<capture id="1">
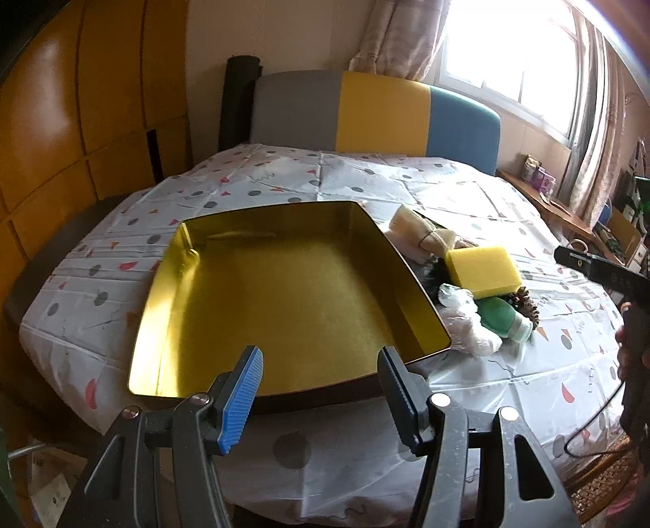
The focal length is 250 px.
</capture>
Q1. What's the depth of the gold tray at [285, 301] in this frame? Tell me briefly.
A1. About 28.8 centimetres.

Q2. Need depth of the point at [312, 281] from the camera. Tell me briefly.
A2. Close to 31.3 centimetres.

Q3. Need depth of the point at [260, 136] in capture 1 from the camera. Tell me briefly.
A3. Its depth is about 91.8 centimetres.

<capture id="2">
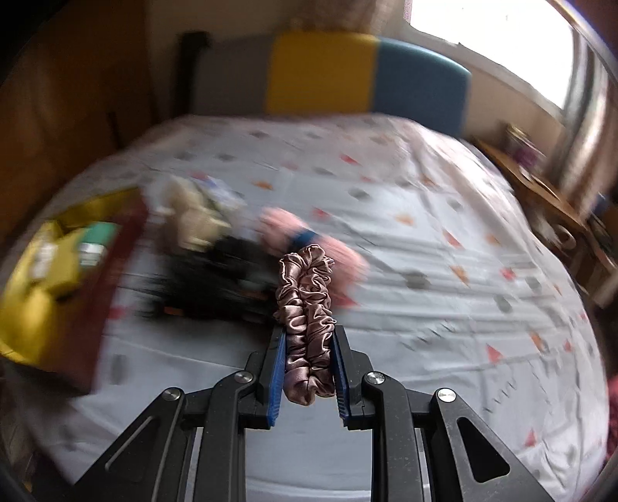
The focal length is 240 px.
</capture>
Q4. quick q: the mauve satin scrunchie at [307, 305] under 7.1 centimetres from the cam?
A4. nope

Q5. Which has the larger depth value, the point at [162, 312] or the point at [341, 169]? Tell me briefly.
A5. The point at [341, 169].

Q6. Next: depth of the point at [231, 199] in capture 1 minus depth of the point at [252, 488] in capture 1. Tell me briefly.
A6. by 34.3 centimetres

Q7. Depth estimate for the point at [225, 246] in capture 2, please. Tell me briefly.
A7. Looks like 21.8 centimetres.

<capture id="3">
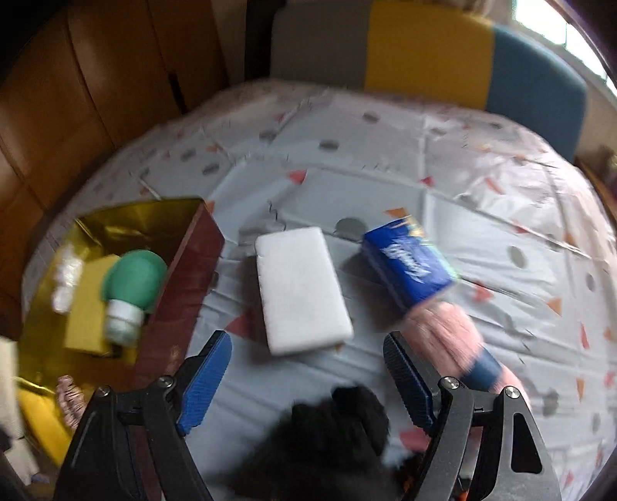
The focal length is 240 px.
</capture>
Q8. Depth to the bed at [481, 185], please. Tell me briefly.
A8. Its depth is about 25.3 centimetres.

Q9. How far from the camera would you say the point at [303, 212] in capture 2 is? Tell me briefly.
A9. It's about 31.4 centimetres away.

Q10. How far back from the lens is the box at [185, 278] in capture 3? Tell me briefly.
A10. I'd say 15.7 centimetres.

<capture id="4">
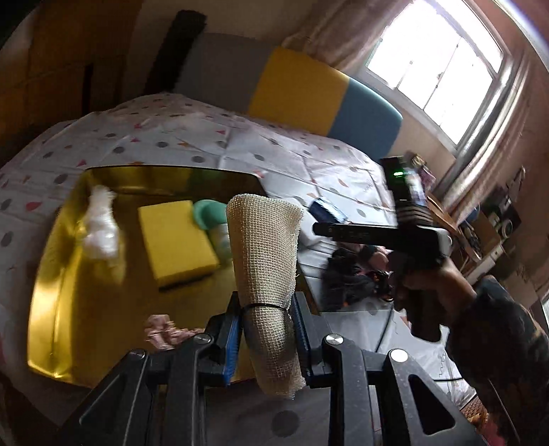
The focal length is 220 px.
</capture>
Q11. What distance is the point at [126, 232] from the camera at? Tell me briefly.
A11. Roughly 23.5 centimetres.

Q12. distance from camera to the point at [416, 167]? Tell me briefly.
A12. About 128.3 centimetres from the camera.

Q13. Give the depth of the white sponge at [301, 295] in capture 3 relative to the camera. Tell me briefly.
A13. Maybe 16.4 centimetres.

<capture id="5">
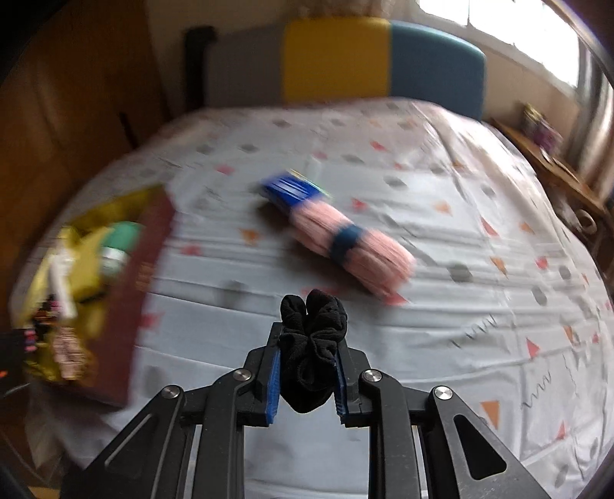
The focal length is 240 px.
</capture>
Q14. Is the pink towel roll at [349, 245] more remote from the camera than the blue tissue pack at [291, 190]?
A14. nope

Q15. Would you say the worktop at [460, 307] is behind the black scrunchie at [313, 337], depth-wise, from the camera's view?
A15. yep

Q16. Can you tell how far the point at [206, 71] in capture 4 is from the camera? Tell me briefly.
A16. Its depth is about 77.0 centimetres.

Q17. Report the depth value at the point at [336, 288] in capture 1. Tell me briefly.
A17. It's about 30.7 centimetres away.

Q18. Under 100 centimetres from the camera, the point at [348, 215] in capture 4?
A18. yep

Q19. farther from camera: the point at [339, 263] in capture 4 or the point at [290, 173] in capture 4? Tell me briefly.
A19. The point at [290, 173] in capture 4.

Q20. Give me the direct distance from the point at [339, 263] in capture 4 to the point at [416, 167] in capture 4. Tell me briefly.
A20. Approximately 141.9 centimetres.

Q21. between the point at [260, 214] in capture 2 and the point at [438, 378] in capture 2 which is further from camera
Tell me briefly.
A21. It would be the point at [260, 214] in capture 2.

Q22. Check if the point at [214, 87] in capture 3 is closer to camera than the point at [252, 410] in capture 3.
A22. nope

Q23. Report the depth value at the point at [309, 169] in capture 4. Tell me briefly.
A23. It's roughly 61.5 centimetres from the lens.

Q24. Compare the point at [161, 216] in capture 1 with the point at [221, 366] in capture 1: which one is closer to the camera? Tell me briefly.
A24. It looks like the point at [221, 366] in capture 1 is nearer.

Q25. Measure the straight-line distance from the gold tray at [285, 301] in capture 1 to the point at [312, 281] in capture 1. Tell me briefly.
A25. That's roughly 4.6 centimetres.

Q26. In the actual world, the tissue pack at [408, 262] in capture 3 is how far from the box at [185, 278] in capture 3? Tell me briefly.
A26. Somewhere around 16.5 centimetres.

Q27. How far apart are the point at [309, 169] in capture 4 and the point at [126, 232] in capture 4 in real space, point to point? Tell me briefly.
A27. Somewhere around 50.7 centimetres.

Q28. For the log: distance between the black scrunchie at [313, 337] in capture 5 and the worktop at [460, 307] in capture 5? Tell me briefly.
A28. About 18.0 centimetres apart.

